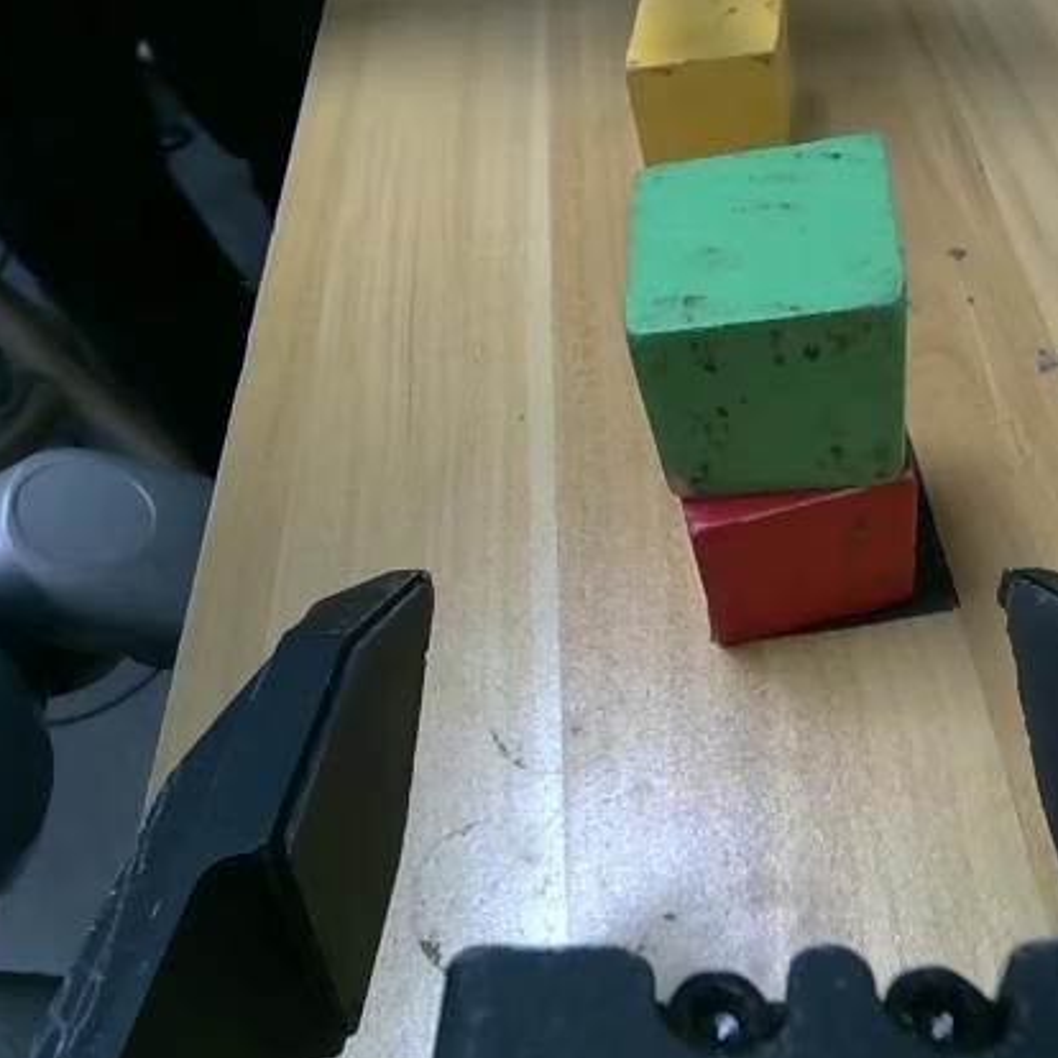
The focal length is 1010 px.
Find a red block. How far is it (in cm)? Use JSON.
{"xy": [806, 555], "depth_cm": 18.2}
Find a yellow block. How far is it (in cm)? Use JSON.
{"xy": [709, 62], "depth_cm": 25.7}
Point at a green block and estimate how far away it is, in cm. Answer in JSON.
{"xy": [767, 313], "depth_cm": 14.1}
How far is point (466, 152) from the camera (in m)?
0.32
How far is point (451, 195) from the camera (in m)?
0.31
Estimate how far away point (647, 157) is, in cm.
28.1
